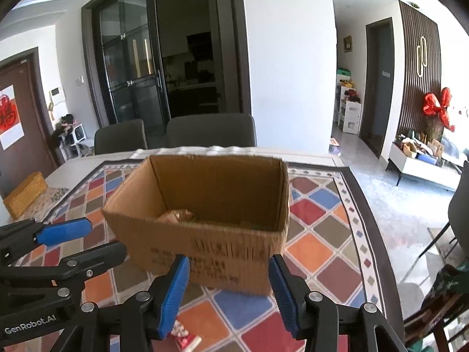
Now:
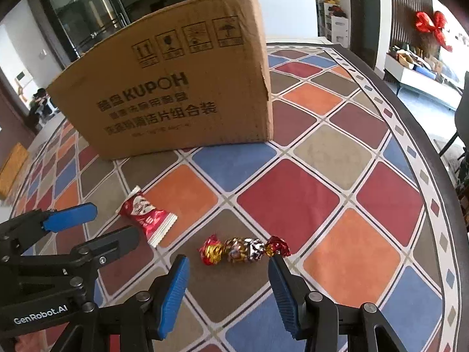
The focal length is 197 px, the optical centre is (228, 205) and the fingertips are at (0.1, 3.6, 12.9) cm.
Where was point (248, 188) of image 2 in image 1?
[249, 329]
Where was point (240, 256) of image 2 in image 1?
out of view
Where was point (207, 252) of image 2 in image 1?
out of view
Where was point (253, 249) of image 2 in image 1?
out of view
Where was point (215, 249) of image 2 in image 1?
out of view
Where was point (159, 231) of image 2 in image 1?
[189, 346]
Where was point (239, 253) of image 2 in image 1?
out of view
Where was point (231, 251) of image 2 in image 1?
out of view
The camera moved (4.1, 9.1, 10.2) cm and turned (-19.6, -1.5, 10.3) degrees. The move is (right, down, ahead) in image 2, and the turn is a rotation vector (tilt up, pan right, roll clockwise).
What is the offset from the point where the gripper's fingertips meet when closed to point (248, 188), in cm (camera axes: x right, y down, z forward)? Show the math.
Same point in image 1: (249, 329)
Lens distortion: too large to triangulate
Depth ≈ 17.1 cm
Right of the camera = (x − centre x) × depth / focal length = (248 − 228) × 17.1 / 197 = 1.7 cm
Down from the camera = (y − centre y) × depth / focal length = (188 − 205) × 17.1 / 197 = -1.5 cm
From the fingertips = (right, down, depth) − fingertips = (1.7, -1.5, 17.1) − (0.1, 3.6, 12.9) = (1.6, -5.1, 4.2) cm
Would closing now pinch that exact spot? no
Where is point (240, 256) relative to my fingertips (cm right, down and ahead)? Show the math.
Same point in image 1: out of view, so can't triangulate
Depth ≈ 12.9 cm
Right of the camera = (x − centre x) × depth / focal length = (240 − 228) × 12.9 / 197 = 0.8 cm
Down from the camera = (y − centre y) × depth / focal length = (256 − 205) × 12.9 / 197 = 3.3 cm
From the fingertips = (right, down, depth) − fingertips = (0.8, 3.3, 12.9) − (0.1, 3.6, 12.9) = (0.7, -0.3, 0.0) cm
Would closing now pinch that exact spot? yes
